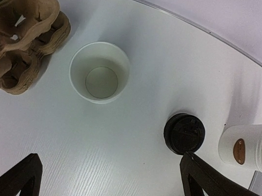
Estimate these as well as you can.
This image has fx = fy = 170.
Distance, please: fingertips to the black lid located at (183, 133). Reply in plain English.

I'd put it at 27.4 cm.

